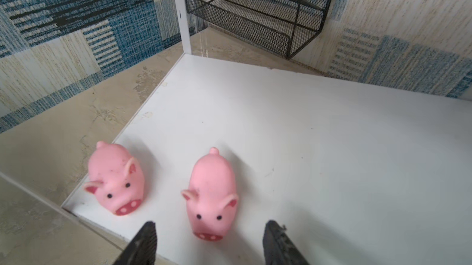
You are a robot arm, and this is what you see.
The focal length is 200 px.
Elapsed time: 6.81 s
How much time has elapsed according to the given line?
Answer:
6.81 s
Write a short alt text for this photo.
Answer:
Two pink toy pigs on a white surface in front of a dark gripper.
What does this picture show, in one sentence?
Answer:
It shows a pair of pink pig figures resting on a white surface, with the dark tips of a gripper at the bottom of the view.
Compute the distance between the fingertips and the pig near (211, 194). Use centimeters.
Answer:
around 2.4 centimetres
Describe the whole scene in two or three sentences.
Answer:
Two pink toy pigs sit on a flat white surface, both facing the camera side of the picture. Dark gripper tips show at the bottom edge. Behind the white surface are a beige area, part of a black mesh item and a blue and cream patterned material.
